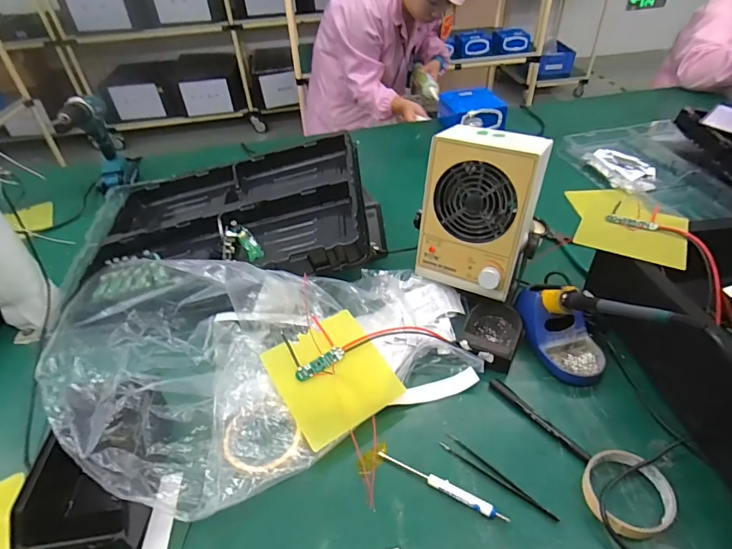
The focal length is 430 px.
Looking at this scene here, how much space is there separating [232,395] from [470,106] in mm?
894

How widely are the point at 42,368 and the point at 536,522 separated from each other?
533 millimetres

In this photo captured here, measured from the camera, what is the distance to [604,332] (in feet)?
1.951

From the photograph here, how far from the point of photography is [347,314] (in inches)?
22.92

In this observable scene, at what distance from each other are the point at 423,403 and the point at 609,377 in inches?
9.62

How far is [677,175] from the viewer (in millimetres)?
872

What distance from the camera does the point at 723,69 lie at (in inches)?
43.29

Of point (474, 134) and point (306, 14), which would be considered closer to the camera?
point (474, 134)

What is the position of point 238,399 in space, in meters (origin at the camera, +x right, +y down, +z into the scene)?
(-0.150, 0.147, 0.502)

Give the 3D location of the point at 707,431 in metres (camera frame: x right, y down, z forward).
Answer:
(0.373, 0.171, 0.466)

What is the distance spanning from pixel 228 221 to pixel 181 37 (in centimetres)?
227.6

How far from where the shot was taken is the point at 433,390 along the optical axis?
21.52 inches

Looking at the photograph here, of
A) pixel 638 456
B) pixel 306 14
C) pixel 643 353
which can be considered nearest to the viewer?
pixel 638 456

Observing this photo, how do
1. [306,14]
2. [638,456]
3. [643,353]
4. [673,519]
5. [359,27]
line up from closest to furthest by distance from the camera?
[673,519] → [638,456] → [643,353] → [359,27] → [306,14]

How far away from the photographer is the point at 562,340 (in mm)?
582

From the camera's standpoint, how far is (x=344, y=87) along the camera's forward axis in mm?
1434

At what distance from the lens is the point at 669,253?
1.807 feet

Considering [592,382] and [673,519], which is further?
[592,382]

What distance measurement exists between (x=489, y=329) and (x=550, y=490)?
0.225 metres

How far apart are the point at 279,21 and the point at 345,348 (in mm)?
2483

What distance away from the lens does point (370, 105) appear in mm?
1351

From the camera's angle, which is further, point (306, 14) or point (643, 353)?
point (306, 14)

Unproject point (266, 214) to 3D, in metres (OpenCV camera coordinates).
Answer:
(-0.178, -0.107, 0.767)
